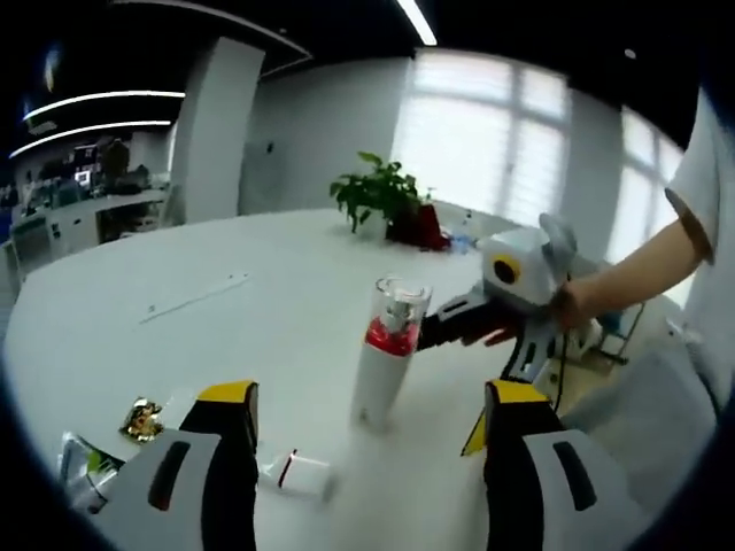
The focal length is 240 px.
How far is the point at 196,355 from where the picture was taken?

approx. 0.253 m

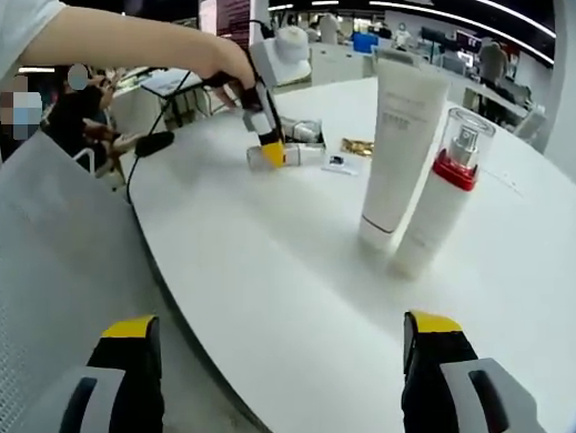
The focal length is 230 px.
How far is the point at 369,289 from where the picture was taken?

approx. 0.216 m

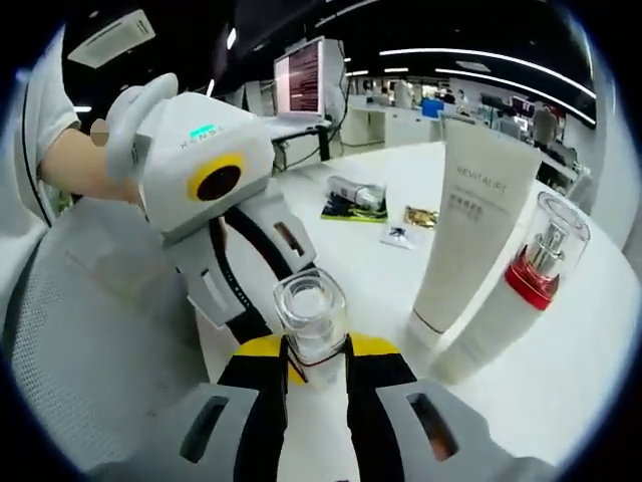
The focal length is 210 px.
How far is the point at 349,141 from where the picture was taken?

approx. 3.488 m

